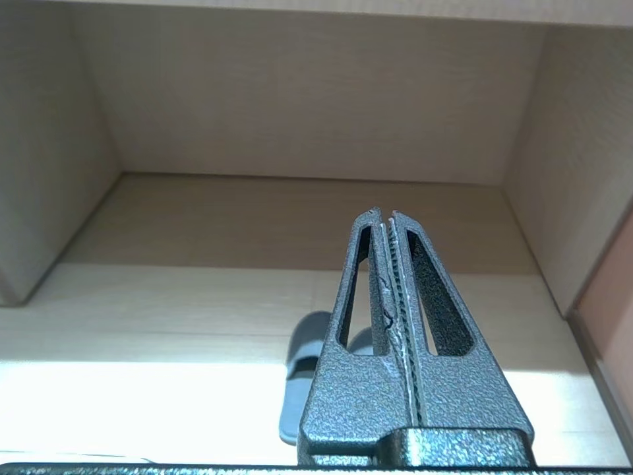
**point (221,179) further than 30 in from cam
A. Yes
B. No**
A

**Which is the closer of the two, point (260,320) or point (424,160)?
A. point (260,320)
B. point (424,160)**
A

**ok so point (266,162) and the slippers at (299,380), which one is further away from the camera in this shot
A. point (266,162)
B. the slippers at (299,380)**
A

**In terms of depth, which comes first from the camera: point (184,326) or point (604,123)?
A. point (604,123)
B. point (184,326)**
A

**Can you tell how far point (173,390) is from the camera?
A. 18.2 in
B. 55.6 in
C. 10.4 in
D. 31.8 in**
D

